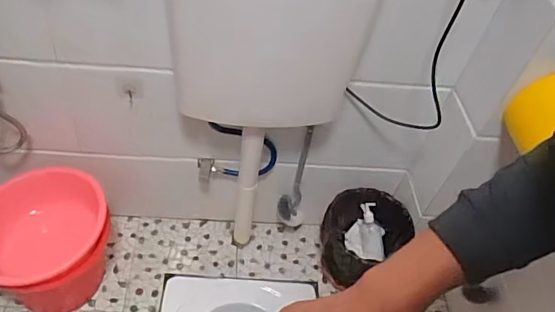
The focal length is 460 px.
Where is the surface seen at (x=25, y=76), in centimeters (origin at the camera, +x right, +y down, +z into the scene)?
(-54.7, -17.2, 96.2)

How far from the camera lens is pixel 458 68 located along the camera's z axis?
1.050 meters

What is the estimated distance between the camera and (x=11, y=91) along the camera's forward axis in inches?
39.19

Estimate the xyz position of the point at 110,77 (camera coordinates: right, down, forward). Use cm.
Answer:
(-36.5, -17.2, 98.1)

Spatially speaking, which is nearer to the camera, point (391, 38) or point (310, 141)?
point (391, 38)

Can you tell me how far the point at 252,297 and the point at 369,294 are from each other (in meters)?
0.918

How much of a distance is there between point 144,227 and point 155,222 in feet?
0.108

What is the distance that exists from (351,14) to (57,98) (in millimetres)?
674

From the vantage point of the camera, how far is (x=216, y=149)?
117.9 centimetres

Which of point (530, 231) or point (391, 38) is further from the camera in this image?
point (391, 38)

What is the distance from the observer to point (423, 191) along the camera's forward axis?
125.8 cm

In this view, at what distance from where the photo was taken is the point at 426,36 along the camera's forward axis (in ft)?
3.213

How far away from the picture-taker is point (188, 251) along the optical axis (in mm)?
1362

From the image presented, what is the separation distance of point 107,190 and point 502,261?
108.8 cm

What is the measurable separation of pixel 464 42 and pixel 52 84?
89.6cm

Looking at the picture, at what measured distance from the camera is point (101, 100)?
1037mm

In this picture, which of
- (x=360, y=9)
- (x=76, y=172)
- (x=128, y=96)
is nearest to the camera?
(x=360, y=9)

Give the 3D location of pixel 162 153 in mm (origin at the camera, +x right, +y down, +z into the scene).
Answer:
(-301, -6, 1191)

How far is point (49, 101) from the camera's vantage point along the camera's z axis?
3.373ft

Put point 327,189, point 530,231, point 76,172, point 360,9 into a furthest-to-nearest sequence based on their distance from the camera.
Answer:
point 327,189, point 76,172, point 360,9, point 530,231

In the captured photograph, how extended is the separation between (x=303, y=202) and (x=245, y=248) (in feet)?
0.754

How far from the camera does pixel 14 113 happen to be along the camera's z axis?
1.045 m

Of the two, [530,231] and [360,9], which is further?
[360,9]
